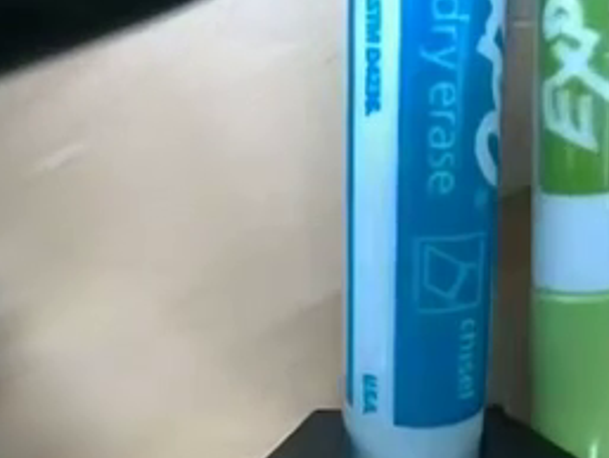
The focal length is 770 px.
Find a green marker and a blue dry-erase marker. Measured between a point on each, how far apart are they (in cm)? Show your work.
Green marker: at (584, 119), depth ≈ 8.4 cm
Blue dry-erase marker: at (418, 191), depth ≈ 8.3 cm
Offset across the image ≈ 2.0 cm
Depth offset = 8.4 − 8.3 = 0.1 cm
Total distance = √(offset across the image² + depth offset²) = √(2.0² + 0.1²) = 2.0 cm
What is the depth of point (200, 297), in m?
0.113
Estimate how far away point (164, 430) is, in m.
0.122
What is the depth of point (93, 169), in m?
0.109
